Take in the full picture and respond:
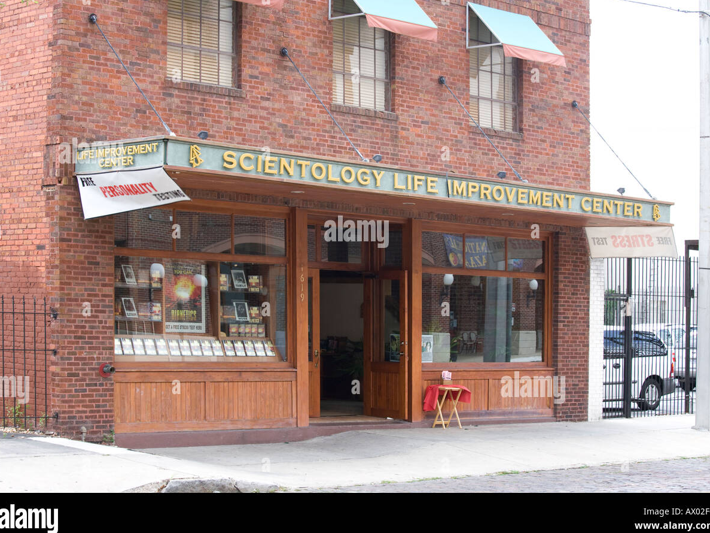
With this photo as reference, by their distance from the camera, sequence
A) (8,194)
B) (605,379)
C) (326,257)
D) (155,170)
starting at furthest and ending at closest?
(605,379), (326,257), (8,194), (155,170)

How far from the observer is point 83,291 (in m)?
11.5

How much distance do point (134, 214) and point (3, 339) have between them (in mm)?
2244

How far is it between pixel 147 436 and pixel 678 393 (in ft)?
44.3

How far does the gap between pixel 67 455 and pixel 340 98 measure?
6.75 meters

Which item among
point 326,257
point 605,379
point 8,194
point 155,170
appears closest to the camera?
point 155,170

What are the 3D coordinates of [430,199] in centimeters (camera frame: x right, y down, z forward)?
(104, -92, 1285)

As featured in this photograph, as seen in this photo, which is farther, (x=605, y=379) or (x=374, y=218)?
(x=605, y=379)

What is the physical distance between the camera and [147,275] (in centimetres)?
1230

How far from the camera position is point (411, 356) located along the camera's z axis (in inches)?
582

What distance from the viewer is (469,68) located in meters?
15.5

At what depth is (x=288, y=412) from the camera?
13360 millimetres

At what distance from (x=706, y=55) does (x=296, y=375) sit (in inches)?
344

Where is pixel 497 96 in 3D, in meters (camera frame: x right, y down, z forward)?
(2.43, -2.90, 15.91)

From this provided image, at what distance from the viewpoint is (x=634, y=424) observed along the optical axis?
1662 cm

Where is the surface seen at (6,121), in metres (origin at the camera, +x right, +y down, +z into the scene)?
(-4.50, -1.86, 12.06)

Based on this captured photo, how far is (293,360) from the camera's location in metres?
13.5

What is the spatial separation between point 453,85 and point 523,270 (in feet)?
11.3

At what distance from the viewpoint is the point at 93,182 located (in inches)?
440

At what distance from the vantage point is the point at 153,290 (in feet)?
40.6

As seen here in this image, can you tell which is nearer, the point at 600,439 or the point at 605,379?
the point at 600,439

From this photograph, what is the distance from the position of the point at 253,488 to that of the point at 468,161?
781cm

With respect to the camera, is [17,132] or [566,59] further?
[566,59]
